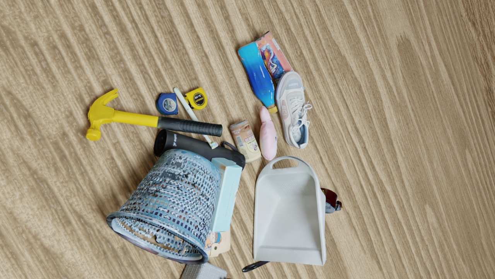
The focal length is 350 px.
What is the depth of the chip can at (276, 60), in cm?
112.0
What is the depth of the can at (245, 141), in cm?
101.4
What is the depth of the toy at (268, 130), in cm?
104.7
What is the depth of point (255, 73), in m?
1.038
